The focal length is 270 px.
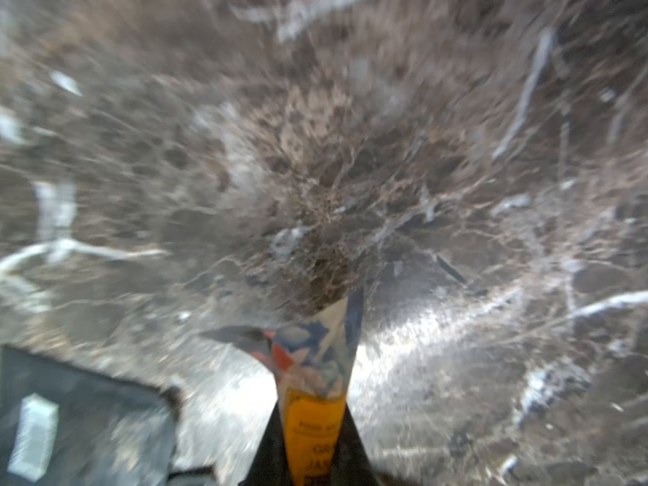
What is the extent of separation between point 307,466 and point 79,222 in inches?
4.90

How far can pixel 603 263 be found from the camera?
117 millimetres

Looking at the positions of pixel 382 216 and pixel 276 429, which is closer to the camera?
pixel 276 429

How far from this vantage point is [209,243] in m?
0.11

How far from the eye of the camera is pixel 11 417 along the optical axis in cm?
12.1

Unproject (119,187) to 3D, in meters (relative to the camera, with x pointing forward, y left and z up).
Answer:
(0.107, 0.085, 0.021)

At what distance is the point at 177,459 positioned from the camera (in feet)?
0.42

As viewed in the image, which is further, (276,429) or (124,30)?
(124,30)

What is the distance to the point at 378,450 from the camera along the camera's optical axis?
129mm

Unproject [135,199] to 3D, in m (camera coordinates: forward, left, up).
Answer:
(0.108, 0.079, 0.017)

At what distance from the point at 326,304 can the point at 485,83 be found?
0.10m

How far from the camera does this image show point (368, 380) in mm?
123

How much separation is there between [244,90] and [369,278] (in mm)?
85

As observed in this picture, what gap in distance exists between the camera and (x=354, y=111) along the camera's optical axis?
106 millimetres

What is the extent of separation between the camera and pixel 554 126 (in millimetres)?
108

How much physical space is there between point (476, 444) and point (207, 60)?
7.56 inches

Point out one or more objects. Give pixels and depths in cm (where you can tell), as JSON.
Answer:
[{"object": "yellow-labelled sachet", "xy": [315, 420], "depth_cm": 6.1}, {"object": "yellow sachet", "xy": [317, 361]}]
